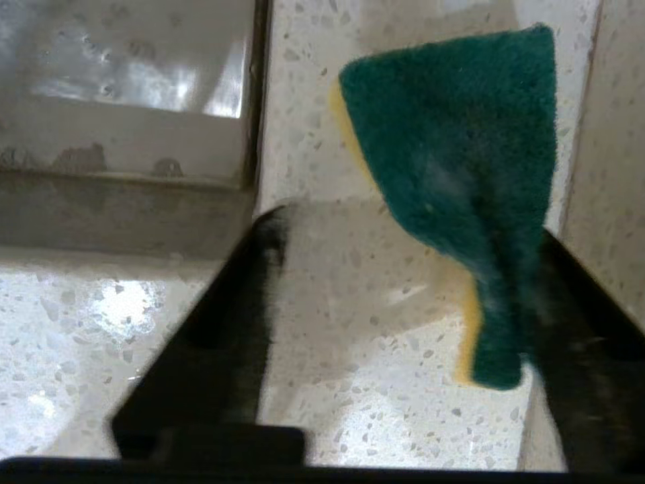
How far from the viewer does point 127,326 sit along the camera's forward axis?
13.3 centimetres

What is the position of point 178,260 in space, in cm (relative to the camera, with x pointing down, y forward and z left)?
(0.6, 13.7, 4.3)

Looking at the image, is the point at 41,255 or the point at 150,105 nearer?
the point at 41,255

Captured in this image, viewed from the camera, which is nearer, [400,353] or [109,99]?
[400,353]

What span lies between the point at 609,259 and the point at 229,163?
0.886 ft

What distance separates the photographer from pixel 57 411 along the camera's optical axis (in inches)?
5.26

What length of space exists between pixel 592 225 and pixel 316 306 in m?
0.092

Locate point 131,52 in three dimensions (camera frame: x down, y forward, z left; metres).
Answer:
(-0.134, 0.321, 0.134)

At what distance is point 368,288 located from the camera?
0.139m

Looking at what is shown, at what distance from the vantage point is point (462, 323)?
0.144 meters

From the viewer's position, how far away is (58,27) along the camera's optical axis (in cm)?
31.5

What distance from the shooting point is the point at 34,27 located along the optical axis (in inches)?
12.36

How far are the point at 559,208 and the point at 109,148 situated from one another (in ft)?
0.996

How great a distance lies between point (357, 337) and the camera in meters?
0.140

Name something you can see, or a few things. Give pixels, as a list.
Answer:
- sponge [467, 174]

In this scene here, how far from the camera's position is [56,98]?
12.69 inches

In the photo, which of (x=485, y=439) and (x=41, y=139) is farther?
(x=41, y=139)

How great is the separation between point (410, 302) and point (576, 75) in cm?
9.3
